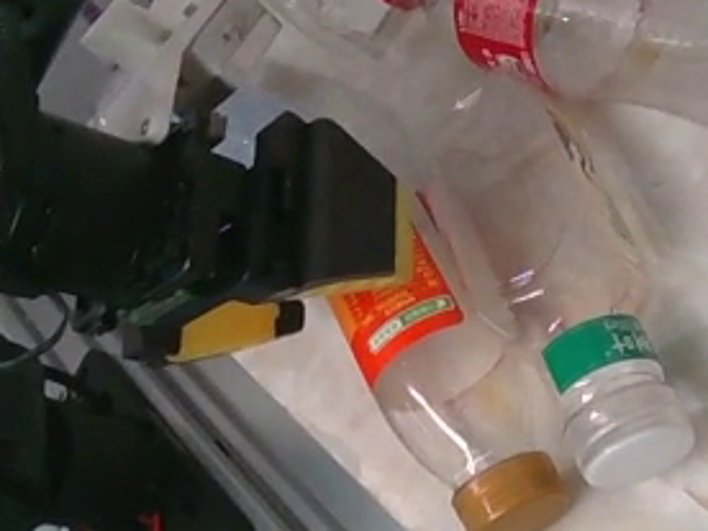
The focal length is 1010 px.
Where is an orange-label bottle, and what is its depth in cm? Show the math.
Pixel: (386, 324)
Endpoints: (347, 340), (443, 272)
Size in pixels = √((443 − 347)² + (340 − 272)²) = 118 px
True size ≈ 4.6 cm
Depth = focal length × true size / size in pixels = 1010 × 4.6 / 118 = 39.4 cm
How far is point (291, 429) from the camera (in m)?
0.503
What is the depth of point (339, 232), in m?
0.332
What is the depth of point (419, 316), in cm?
38.5
